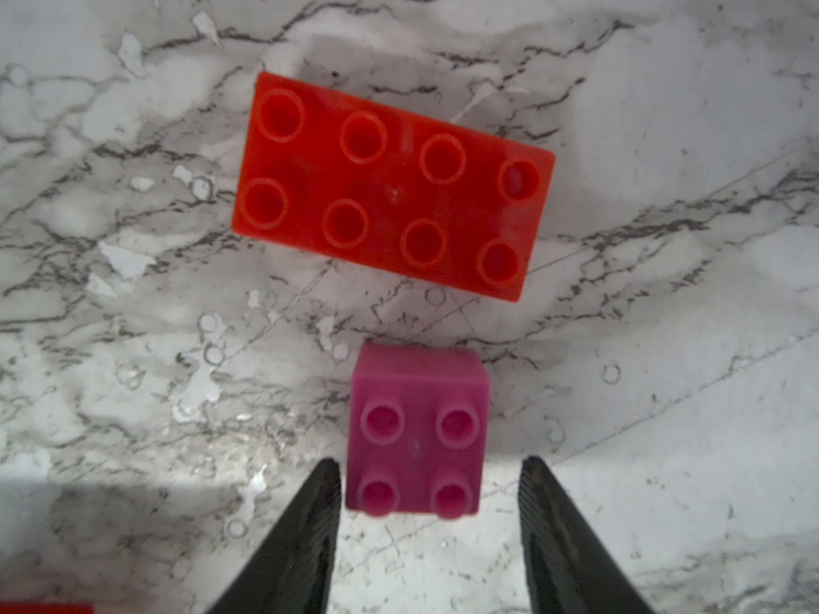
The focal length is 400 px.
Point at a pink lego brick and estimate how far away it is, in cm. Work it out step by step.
Pixel: (420, 392)
Opposite edges: (349, 428), (485, 437)
Size in pixels = sqrt((485 - 349)**2 + (437 - 428)**2) = 136 px
Physical size ~ 3.0 cm
Distance from the camera = focal length * physical size / size in pixels = 400 * 3.0 / 136 = 8.8 cm
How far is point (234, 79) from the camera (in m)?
0.099
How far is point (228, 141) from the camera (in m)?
0.101
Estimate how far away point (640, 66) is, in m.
0.105
